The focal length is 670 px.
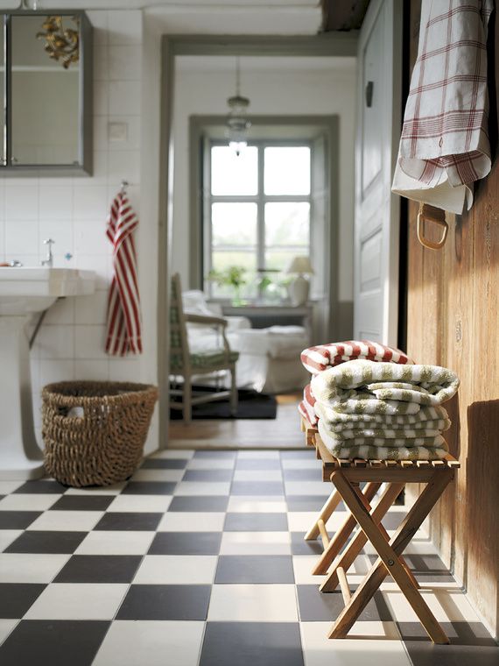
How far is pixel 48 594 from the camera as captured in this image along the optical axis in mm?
1848

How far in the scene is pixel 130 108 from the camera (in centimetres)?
345

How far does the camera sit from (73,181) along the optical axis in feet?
11.4

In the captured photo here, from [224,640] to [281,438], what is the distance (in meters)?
2.42

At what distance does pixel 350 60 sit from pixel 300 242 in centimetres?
189

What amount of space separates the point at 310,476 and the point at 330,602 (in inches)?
54.5

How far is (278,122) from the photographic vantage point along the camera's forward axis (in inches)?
268

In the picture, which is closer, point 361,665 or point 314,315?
point 361,665

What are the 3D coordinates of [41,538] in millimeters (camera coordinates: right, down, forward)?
(-714, 705, 2295)

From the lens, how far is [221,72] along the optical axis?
22.4ft

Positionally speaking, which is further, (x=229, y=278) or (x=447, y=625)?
(x=229, y=278)

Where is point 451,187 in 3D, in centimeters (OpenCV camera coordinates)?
(58, -42, 192)

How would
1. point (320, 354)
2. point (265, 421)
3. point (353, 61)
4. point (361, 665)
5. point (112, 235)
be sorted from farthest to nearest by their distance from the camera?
point (353, 61), point (265, 421), point (112, 235), point (320, 354), point (361, 665)

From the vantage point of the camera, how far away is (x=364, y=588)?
161cm

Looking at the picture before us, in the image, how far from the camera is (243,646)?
5.14 feet

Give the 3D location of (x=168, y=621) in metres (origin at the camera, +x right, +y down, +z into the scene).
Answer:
(-0.21, 0.73, 1.70)

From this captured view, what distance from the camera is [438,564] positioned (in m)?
2.10

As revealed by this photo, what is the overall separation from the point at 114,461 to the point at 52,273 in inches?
33.9

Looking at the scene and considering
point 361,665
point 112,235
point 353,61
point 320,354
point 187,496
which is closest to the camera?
point 361,665

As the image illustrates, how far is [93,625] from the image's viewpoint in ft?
5.48

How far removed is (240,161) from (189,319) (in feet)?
10.1

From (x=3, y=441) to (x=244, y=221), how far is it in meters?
4.60

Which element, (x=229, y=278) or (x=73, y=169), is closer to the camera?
(x=73, y=169)
